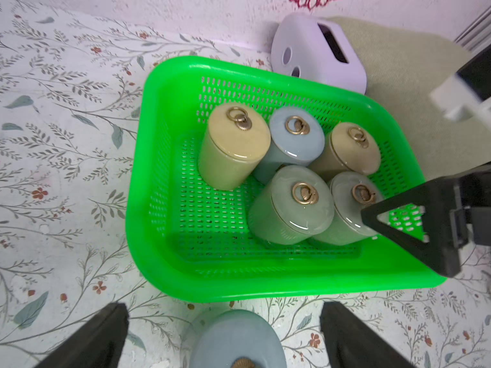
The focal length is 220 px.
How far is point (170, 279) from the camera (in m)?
0.17
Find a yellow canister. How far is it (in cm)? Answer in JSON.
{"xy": [351, 152], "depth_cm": 28.1}
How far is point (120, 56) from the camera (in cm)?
36.7
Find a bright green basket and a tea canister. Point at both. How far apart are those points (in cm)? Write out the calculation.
Bright green basket: at (198, 255), depth ~ 26.8 cm
Tea canister: at (237, 136), depth ~ 24.2 cm
Offset across the image ~ 14.0 cm
Depth offset = 26.8 - 24.2 = 2.6 cm
Straight-line distance = sqrt(offset across the image**2 + depth offset**2) = sqrt(14.0**2 + 2.6**2) = 14.2 cm
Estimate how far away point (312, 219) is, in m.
0.23
